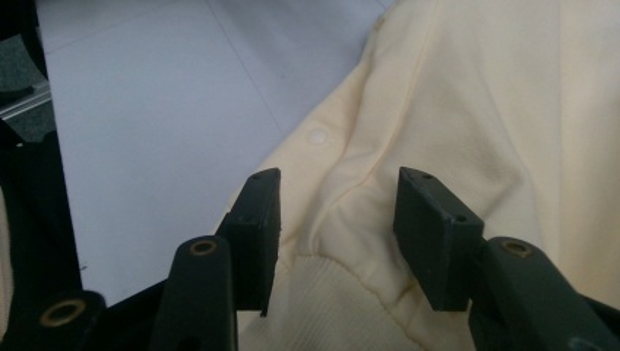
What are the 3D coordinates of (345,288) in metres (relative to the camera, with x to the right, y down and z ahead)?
(0.011, 0.034, 0.095)

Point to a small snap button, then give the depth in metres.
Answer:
(316, 136), 0.147 metres

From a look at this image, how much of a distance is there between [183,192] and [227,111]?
0.161 feet

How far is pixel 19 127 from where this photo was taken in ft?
3.254

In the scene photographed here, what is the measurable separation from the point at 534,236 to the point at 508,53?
9.2 centimetres

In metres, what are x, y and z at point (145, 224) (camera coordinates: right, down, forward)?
(-0.077, 0.023, 0.149)

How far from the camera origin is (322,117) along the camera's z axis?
154 millimetres

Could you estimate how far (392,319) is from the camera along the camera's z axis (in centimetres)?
9.1

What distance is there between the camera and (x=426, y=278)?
80mm

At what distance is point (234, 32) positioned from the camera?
0.646ft

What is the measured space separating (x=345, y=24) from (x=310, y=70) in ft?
0.135

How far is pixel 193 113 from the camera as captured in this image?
0.570 ft

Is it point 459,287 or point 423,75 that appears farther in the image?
point 423,75

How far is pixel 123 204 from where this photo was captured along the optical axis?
0.506ft

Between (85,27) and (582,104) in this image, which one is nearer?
(582,104)

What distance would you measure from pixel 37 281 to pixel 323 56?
0.833 feet

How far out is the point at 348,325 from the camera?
91mm

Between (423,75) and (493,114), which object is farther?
(423,75)
